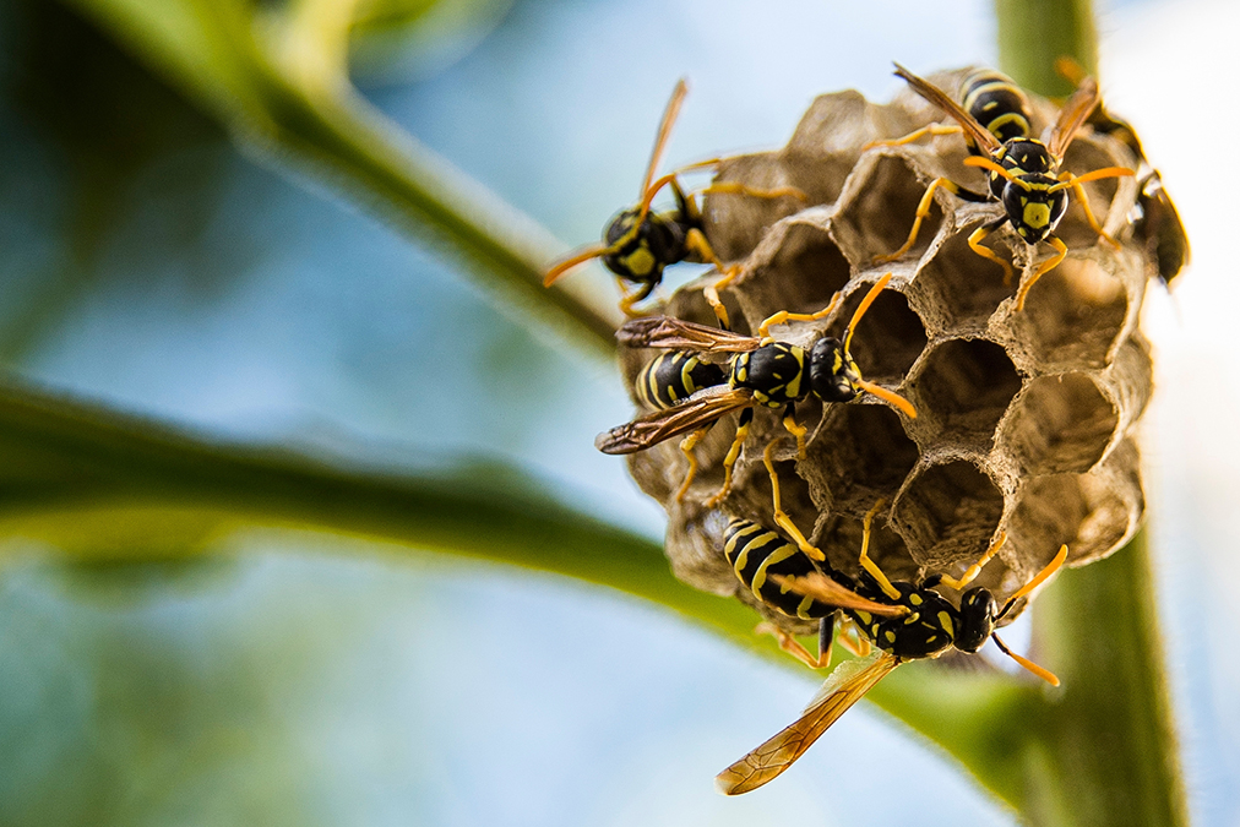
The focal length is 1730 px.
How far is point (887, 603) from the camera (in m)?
0.09
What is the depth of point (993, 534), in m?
0.09
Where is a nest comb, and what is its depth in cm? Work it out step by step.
Pixel: (930, 349)
Opposite edges: (776, 154), (1072, 565)
Size in the image = sqrt((1072 - 776)**2 + (565 - 154)**2) = 506 px
Actual size ~ 2.6 cm
Depth = focal length * actual size / size in the image = 1730 * 2.6 / 506 = 8.9 cm
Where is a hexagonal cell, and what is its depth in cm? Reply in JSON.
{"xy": [947, 513], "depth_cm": 8.9}
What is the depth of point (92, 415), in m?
0.10
